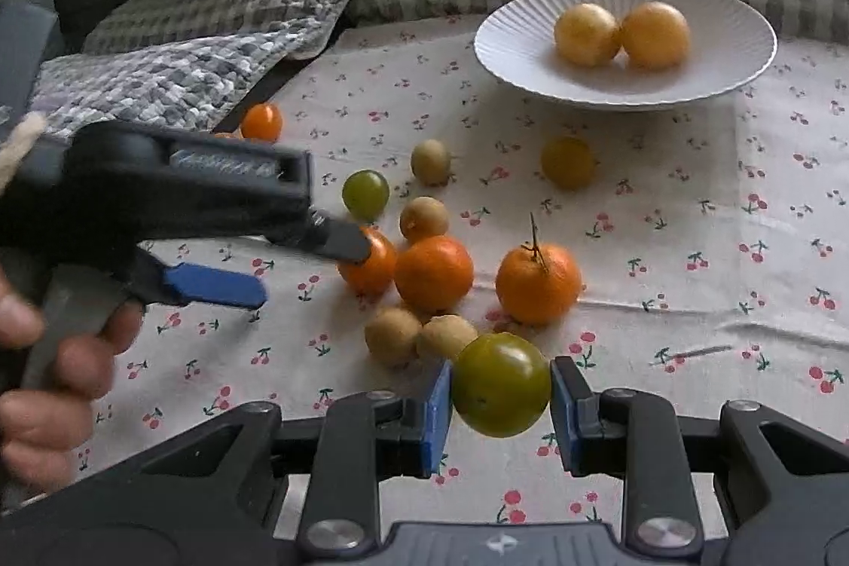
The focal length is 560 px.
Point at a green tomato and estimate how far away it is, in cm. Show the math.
Location: (368, 192)
Edges: (349, 211), (383, 177)
Span in pixels = sqrt((383 - 349)**2 + (211 - 177)**2) = 48 px
Physical span ~ 2.8 cm
Depth = focal length * physical span / span in pixels = 560 * 2.8 / 48 = 32.7 cm
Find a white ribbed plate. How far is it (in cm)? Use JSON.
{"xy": [731, 35], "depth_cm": 36.2}
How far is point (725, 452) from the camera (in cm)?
8.4
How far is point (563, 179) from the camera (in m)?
0.31
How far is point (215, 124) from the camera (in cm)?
40.1
